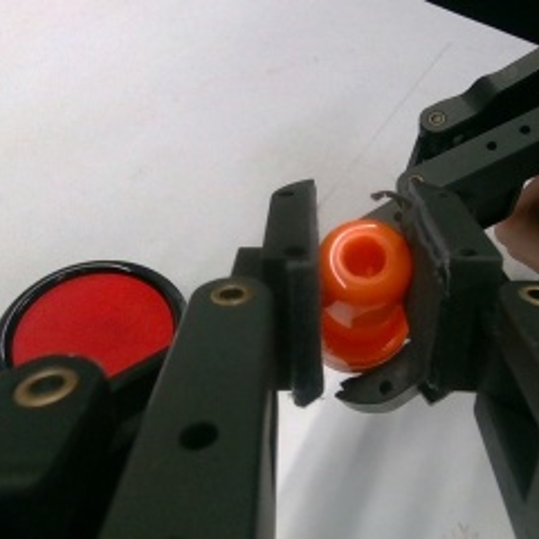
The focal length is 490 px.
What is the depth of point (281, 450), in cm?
17.7
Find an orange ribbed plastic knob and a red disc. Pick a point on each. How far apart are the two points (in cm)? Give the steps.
Orange ribbed plastic knob: pixel (362, 250), depth: about 10.1 cm
Red disc: pixel (99, 320), depth: about 18.2 cm
Offset in the image plane: about 9.5 cm
Depth offset = 18.2 - 10.1 = 8.1 cm
Total distance = sqrt(offset in the image plane^2 + depth offset^2) = sqrt(9.5^2 + 8.1^2) = 12.5 cm
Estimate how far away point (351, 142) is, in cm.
29.4
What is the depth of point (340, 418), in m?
0.19
